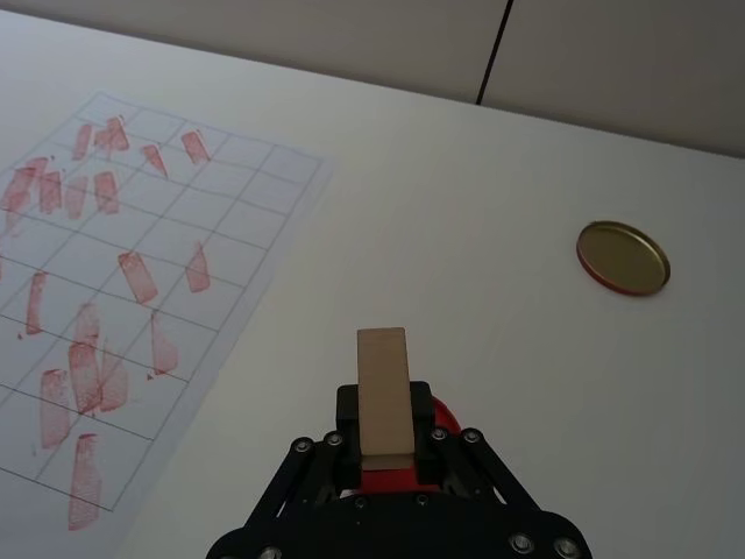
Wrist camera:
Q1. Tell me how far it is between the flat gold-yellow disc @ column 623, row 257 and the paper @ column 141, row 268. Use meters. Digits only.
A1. 0.325

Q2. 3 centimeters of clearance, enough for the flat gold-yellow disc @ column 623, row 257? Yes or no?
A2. No

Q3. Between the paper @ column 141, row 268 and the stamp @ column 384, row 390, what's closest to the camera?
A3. stamp

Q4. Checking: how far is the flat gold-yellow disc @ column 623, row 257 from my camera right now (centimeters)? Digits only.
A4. 32.6

